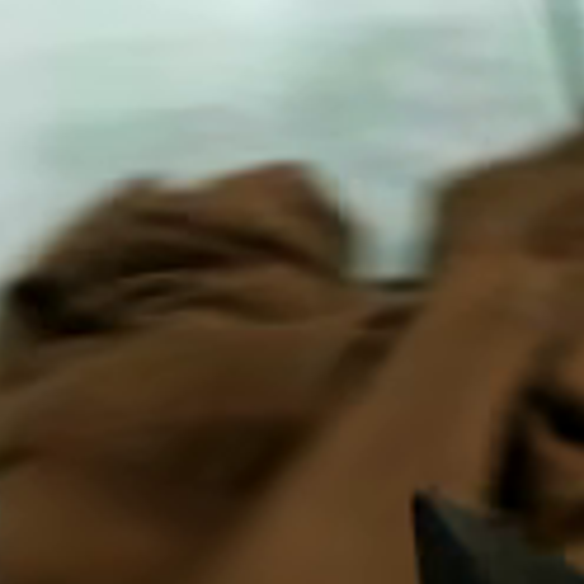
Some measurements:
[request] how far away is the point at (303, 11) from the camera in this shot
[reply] 36.7 centimeters
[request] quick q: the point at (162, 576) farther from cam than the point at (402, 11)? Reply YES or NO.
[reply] NO
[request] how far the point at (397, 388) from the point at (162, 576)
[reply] 8.5 centimeters
